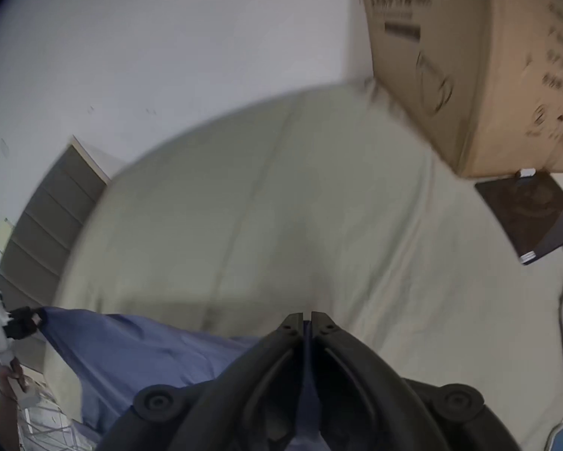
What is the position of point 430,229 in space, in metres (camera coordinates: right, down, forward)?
(0.205, 0.005, 0.245)

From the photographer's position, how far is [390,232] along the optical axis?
0.871 feet

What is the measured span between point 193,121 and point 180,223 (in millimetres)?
613

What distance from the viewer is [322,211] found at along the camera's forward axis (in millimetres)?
326

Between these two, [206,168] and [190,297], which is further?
[206,168]

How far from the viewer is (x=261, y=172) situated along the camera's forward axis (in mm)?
440

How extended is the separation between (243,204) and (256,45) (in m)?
0.624

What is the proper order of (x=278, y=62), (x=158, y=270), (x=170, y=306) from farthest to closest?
(x=278, y=62) > (x=158, y=270) > (x=170, y=306)

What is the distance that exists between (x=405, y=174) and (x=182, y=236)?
1.439 ft

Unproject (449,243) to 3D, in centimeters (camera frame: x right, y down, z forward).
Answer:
(22.3, 2.4, 22.3)

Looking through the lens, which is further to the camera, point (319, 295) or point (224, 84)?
point (224, 84)

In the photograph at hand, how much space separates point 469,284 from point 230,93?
3.019ft

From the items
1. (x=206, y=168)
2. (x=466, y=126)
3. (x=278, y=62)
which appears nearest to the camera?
(x=466, y=126)

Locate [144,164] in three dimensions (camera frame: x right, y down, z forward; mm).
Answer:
(-637, -277, 834)

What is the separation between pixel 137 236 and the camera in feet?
1.606

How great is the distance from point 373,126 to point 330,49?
43.6cm

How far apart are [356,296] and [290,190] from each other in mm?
219

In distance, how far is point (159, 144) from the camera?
90.0 centimetres

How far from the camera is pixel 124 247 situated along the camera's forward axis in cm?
48.9

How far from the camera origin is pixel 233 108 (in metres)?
0.780

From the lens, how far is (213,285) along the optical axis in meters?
0.314

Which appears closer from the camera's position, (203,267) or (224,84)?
(203,267)

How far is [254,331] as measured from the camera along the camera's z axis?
25.1 centimetres
